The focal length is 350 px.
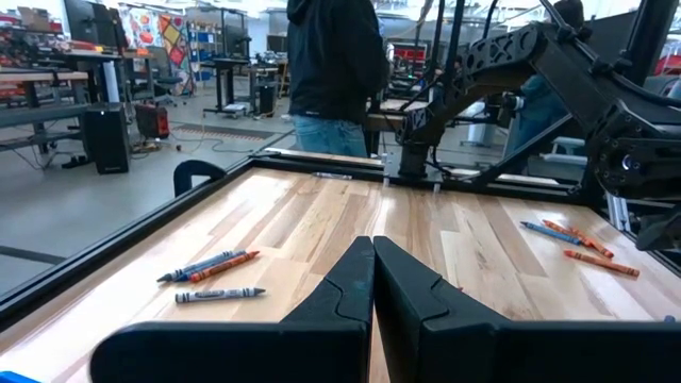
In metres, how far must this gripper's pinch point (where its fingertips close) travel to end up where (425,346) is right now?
0.050

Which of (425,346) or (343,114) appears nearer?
(425,346)

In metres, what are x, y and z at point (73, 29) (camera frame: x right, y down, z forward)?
(-2.985, -1.834, 3.782)

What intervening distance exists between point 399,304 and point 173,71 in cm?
552.9

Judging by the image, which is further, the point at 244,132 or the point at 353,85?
the point at 244,132

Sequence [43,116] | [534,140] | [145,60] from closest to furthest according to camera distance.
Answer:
[534,140] → [43,116] → [145,60]

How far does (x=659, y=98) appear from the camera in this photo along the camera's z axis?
0.970ft

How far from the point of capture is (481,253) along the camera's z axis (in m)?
0.496

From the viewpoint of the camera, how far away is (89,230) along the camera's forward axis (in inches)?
89.06

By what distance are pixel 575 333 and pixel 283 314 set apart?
0.346 m

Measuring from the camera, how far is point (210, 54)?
4.863 metres

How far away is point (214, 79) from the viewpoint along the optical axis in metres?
5.594

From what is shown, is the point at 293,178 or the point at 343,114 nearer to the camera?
the point at 293,178

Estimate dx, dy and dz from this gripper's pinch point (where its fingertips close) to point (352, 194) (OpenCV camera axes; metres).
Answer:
(0.009, -0.020, 0.581)

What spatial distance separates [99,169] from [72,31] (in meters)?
1.733

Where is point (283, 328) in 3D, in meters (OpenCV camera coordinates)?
(-0.006, 0.013, 0.034)

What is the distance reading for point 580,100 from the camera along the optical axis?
1.039 feet

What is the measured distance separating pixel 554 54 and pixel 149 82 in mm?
5279

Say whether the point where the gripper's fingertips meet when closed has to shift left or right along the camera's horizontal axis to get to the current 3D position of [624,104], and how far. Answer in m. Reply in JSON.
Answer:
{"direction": "right", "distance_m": 0.221}

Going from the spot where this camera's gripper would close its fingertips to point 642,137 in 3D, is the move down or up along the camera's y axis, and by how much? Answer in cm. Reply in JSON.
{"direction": "up", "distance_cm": 6.2}

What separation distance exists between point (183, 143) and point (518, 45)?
469.2 centimetres

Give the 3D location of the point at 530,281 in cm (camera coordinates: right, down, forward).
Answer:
(24.0, 11.1, 43.8)

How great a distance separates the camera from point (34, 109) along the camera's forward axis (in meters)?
3.172

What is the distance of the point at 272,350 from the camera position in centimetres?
3.4

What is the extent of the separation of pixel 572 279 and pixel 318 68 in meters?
0.894

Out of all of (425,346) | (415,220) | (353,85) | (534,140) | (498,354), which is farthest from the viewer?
(353,85)

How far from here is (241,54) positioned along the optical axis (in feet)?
15.973
